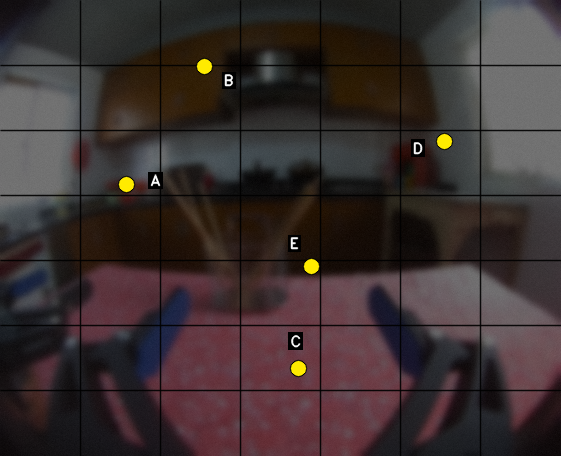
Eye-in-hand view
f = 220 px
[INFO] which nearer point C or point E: point C
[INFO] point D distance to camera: 145 centimetres
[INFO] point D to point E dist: 171 centimetres
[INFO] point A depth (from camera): 183 centimetres
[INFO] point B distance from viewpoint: 143 centimetres
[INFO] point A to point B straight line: 142 centimetres
